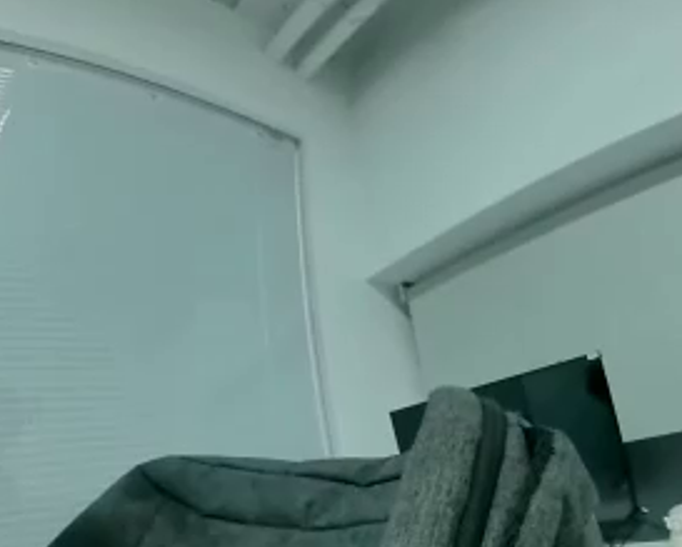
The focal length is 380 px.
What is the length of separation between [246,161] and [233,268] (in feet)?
1.426

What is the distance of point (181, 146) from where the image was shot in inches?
51.61

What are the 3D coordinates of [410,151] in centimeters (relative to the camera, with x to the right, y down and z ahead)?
(24.7, -47.5, 148.6)

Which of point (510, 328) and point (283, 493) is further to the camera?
point (510, 328)

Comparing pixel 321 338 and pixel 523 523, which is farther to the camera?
pixel 321 338

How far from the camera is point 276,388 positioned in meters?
1.122

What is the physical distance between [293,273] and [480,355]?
69.2cm

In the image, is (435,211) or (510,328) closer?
(510,328)

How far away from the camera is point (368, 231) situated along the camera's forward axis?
159.1 cm

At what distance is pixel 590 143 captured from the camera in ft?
2.925

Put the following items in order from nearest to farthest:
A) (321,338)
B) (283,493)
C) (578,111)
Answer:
(283,493) → (578,111) → (321,338)

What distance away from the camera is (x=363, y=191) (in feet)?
5.488

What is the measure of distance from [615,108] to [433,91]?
0.757m

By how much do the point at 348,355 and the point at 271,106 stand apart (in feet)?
3.470

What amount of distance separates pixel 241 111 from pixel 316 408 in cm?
110.6

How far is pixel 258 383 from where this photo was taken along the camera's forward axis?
1104mm

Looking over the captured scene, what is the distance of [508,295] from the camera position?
1.150 meters

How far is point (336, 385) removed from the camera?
1221mm

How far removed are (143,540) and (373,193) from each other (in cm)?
147.9

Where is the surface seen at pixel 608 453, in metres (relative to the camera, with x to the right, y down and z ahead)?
(0.487, 0.319, 0.523)

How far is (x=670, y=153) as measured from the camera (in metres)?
0.816

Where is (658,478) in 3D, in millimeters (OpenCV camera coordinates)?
(648, 402, 514)

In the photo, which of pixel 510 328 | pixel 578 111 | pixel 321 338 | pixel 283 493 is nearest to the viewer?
pixel 283 493
